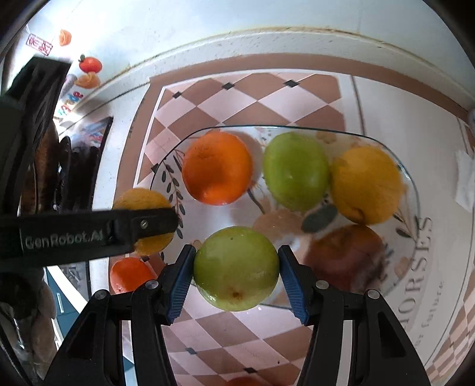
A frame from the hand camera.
**which is deeper the orange at (216, 173) or the green apple at (236, 263)**
the orange

**How wide do my fingers need to spread to hold the orange at (216, 173)?**
5.8 cm

**Quick one: depth of the yellow citrus at (136, 199)?**
12.7 cm

